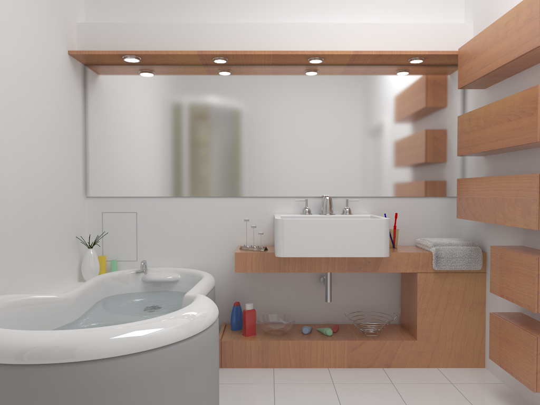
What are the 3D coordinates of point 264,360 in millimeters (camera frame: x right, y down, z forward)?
(-34, 966, 2851)

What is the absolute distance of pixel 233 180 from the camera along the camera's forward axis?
3.17 metres

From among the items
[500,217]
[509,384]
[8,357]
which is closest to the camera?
[8,357]

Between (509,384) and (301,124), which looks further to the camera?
(301,124)

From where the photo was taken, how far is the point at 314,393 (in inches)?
98.5

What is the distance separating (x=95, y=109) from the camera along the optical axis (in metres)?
3.16

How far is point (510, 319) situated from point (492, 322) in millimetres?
115

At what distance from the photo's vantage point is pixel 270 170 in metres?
3.17

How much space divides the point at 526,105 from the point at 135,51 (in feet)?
7.19

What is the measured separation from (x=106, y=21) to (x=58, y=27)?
0.46 m

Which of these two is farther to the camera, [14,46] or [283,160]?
[283,160]

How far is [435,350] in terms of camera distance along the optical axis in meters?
2.85

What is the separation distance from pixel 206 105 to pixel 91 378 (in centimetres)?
214

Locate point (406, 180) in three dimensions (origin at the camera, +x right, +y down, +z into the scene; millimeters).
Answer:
(929, -152, 3175)

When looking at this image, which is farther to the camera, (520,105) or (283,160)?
(283,160)

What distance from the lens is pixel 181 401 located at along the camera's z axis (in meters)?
1.56

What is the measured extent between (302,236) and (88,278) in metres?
1.43

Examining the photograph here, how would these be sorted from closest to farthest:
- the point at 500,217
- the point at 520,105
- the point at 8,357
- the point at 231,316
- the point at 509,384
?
the point at 8,357, the point at 520,105, the point at 500,217, the point at 509,384, the point at 231,316

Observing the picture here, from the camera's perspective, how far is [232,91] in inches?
124

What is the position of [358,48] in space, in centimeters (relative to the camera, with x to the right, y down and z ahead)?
(57, -100, 302)

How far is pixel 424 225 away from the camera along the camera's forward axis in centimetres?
319

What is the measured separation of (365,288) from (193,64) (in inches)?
75.0

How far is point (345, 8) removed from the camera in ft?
10.4
